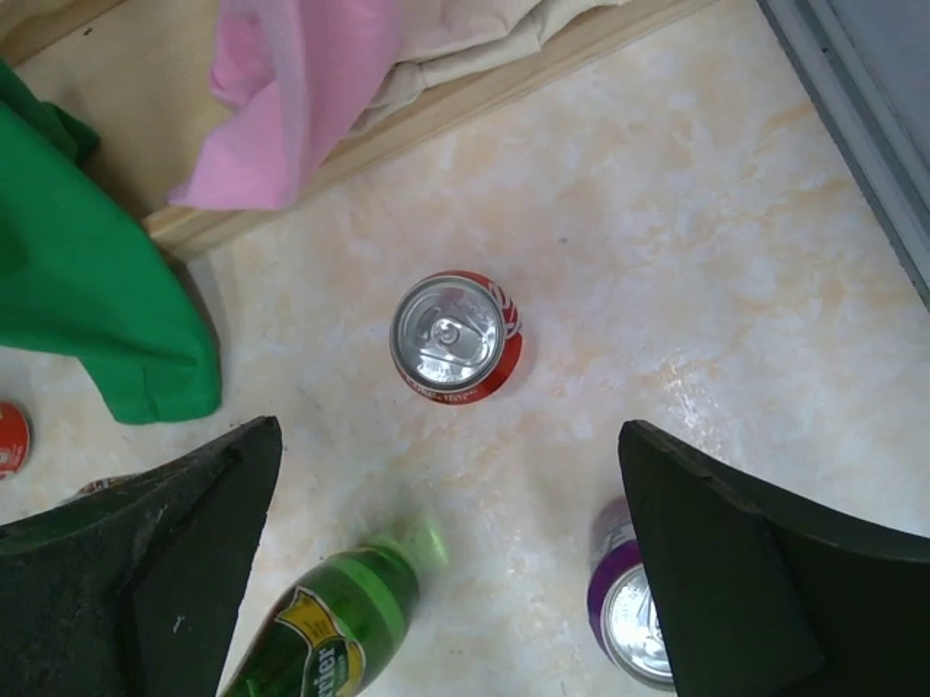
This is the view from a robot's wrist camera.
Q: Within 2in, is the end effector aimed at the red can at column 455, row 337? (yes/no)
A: no
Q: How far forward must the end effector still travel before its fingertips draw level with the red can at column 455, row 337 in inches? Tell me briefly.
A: Something like 3.6in.
